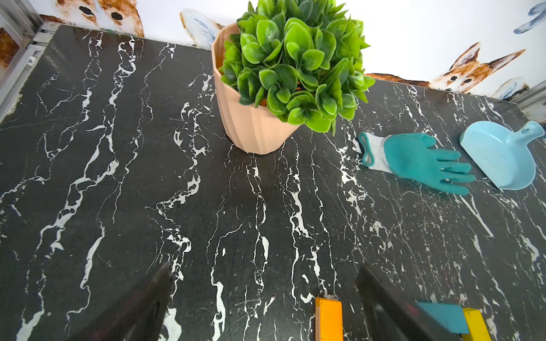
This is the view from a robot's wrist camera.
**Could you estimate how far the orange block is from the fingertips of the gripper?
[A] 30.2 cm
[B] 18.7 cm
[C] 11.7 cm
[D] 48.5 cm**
[B] 18.7 cm

